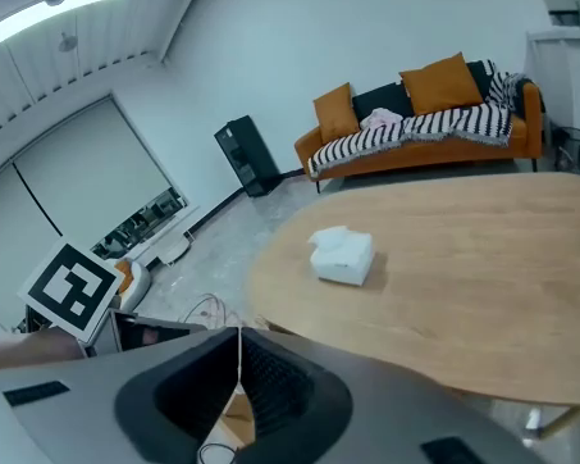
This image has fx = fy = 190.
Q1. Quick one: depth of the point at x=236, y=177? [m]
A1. 3.23 meters

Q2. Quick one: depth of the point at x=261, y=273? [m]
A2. 0.50 meters

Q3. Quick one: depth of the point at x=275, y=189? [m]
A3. 2.64 meters

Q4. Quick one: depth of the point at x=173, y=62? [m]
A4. 2.08 meters

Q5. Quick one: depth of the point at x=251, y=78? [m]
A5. 1.92 meters

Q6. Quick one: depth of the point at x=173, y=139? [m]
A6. 2.40 meters

